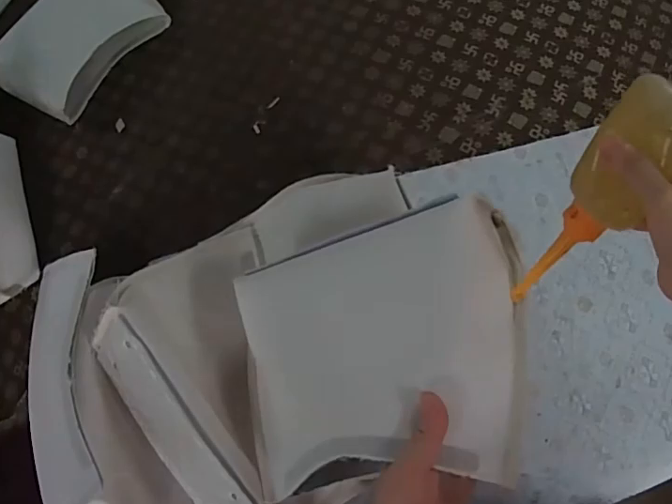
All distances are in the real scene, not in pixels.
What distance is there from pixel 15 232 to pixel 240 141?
33.4 centimetres

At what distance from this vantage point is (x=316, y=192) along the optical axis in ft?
2.004

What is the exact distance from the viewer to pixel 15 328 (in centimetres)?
72.2

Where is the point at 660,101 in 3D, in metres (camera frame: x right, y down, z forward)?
(0.203, -0.106, 0.324)

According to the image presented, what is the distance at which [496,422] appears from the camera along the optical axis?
0.369m

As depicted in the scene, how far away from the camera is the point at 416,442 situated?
352mm

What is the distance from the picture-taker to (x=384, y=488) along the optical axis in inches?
13.93

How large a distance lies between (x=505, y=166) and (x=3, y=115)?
2.550 ft

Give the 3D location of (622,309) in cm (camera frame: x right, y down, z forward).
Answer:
(34.2, 6.1, 63.3)

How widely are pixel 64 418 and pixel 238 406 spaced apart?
0.609 ft

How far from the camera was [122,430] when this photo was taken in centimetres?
56.5

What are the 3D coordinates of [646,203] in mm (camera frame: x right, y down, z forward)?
(183, -35, 312)

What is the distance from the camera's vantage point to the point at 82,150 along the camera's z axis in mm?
786

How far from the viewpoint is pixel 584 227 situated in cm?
36.7

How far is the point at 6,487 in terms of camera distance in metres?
0.623
